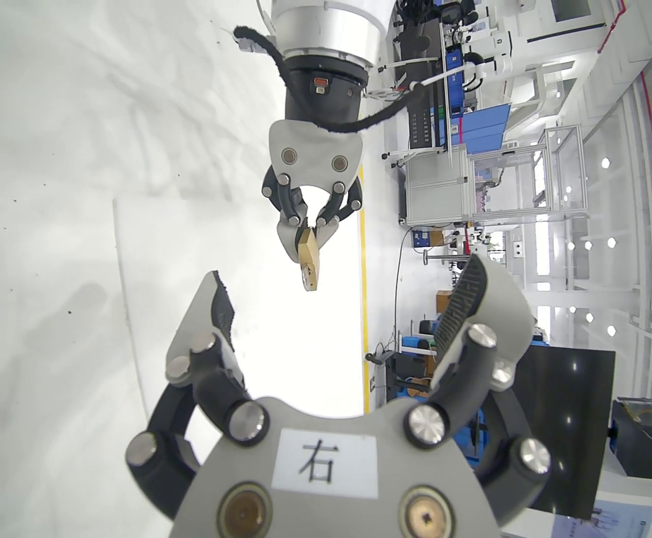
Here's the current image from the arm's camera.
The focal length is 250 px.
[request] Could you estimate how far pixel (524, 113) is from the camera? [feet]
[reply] 19 ft.
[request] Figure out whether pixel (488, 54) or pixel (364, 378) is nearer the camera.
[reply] Pixel (364, 378).
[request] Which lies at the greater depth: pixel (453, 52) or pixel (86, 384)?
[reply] Pixel (453, 52).
